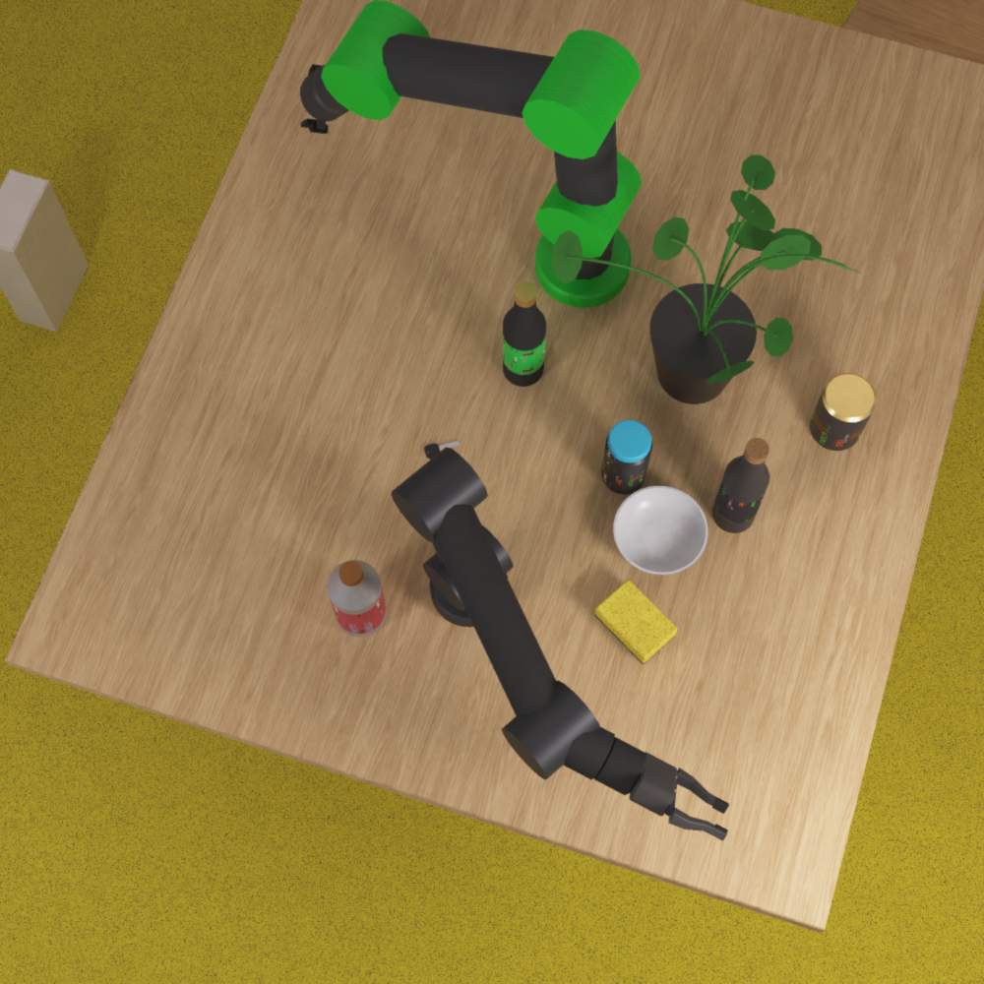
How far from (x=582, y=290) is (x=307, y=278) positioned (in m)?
0.409

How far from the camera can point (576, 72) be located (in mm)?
2027

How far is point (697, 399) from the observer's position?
7.716 feet

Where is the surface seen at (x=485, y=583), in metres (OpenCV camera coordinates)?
(-0.008, 0.110, 1.990)

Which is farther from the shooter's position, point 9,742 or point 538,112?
point 9,742

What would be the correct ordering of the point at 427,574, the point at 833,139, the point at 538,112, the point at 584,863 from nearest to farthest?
1. the point at 538,112
2. the point at 427,574
3. the point at 833,139
4. the point at 584,863

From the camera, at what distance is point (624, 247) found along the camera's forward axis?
243.5cm

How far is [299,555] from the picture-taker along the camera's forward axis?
229.7cm

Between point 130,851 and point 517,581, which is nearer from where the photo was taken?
point 517,581

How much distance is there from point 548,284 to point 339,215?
0.343m

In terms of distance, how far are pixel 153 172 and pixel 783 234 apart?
174.1cm

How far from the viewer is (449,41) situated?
7.095 feet

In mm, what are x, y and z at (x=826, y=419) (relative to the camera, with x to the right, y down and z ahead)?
(461, -100, 2280)

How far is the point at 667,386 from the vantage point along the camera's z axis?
92.52 inches

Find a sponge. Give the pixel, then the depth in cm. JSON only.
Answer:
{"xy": [636, 621], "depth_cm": 222.7}

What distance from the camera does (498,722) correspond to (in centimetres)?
220.9

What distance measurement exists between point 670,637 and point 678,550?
0.436 ft

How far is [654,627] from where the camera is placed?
2.223 meters

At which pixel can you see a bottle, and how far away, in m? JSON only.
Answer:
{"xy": [742, 488], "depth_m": 2.168}
